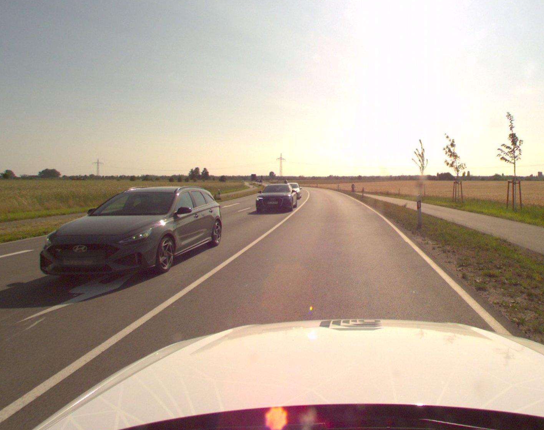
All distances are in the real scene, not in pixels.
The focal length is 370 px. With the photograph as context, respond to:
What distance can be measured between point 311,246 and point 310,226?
3.96 metres

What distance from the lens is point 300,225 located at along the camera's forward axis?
13006 mm

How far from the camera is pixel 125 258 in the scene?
21.6 feet

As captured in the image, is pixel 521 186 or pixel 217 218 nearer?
pixel 217 218

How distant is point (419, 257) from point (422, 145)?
34.8m

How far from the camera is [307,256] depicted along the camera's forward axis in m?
7.66

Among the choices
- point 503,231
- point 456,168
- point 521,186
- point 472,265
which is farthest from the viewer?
point 456,168

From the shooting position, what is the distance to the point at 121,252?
6.56 meters

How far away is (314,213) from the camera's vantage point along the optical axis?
17356 millimetres

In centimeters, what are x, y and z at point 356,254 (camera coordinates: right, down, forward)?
(177, 80, 756)

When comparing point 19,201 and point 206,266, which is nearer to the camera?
point 206,266

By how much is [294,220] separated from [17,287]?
935 cm

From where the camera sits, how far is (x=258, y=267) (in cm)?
703

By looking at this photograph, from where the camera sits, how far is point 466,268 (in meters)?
5.94

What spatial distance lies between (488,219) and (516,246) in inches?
294

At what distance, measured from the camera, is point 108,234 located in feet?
21.7

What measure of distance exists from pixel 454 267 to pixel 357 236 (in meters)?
4.02

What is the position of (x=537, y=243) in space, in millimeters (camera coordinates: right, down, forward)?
(6881, 780, 8660)

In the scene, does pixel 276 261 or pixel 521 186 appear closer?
pixel 276 261

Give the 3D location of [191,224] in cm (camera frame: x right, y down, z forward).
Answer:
(-155, 17, 818)

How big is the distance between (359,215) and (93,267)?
11.4 m

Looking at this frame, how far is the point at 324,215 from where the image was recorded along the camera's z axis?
16.9m

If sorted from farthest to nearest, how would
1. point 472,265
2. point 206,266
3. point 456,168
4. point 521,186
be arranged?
1. point 456,168
2. point 521,186
3. point 206,266
4. point 472,265
